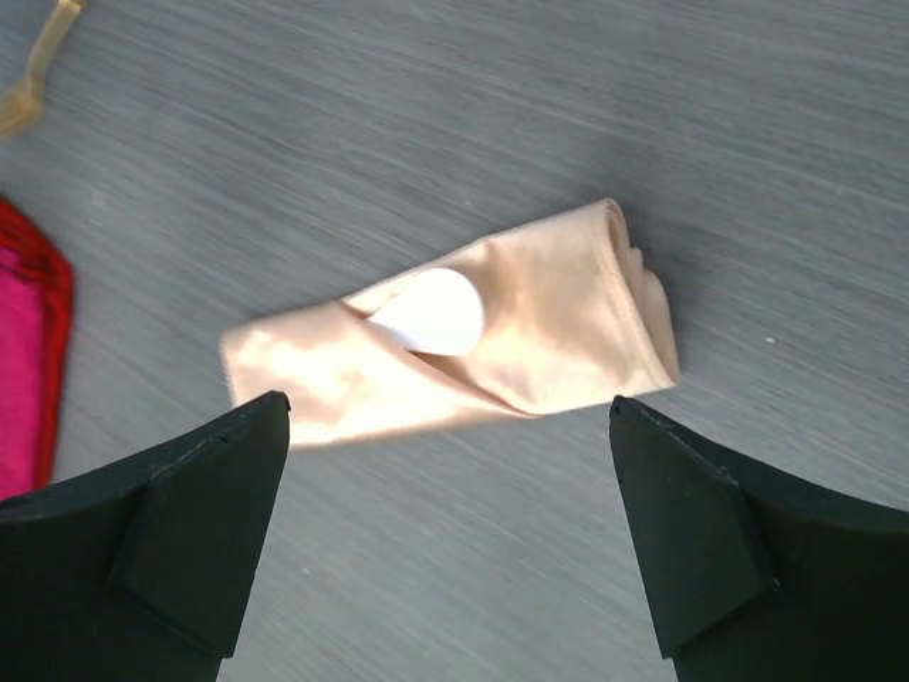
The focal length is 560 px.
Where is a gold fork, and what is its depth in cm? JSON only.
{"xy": [23, 103], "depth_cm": 41.5}
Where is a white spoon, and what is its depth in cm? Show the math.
Position in the image: (436, 318)
Edge pixels: (406, 286), (466, 352)
Size in pixels = √((466 − 406)² + (352 − 286)²) = 89 px
Physical size ≈ 4.6 cm
Depth = focal length × physical size / size in pixels = 560 × 4.6 / 89 = 28.9 cm
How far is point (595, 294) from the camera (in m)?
0.23
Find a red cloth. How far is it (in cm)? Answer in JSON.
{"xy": [36, 276], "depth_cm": 41.2}
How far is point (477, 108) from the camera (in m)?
0.28
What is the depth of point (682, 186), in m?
0.24
